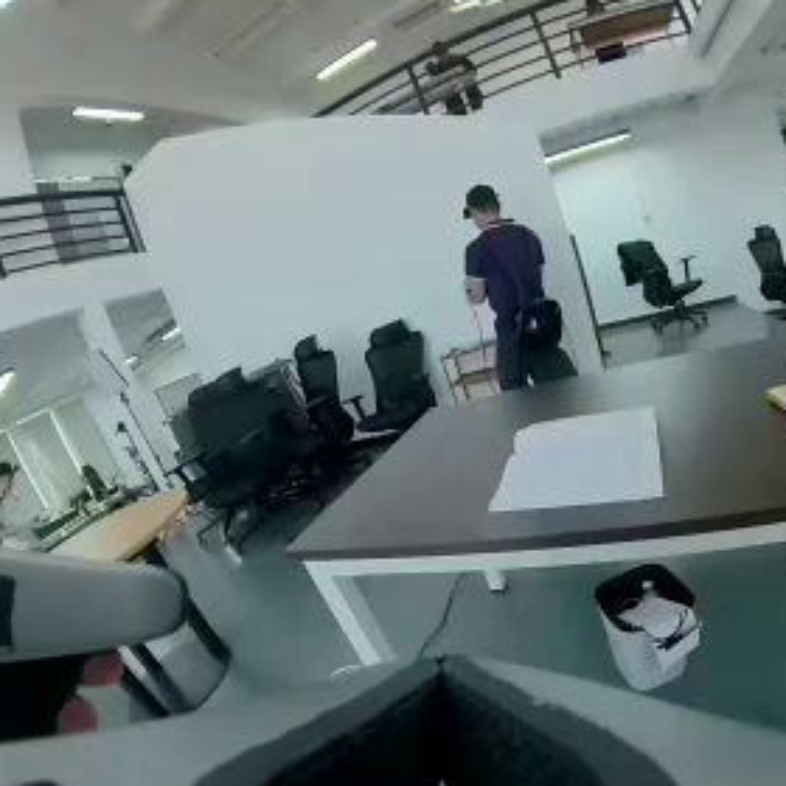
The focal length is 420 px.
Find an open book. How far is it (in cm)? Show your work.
Location: (576, 458)
Edge pixels: (505, 467), (661, 452)
Apparent size = √((661 - 505)² + (467 - 452)²) = 157 px
Actual size ≈ 27.7 cm
Distance from the camera = focal length · actual size / apparent size = 420 · 27.7 / 157 = 74.1 cm
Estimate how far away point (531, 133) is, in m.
2.583
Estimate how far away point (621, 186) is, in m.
4.537
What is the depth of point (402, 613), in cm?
171.1
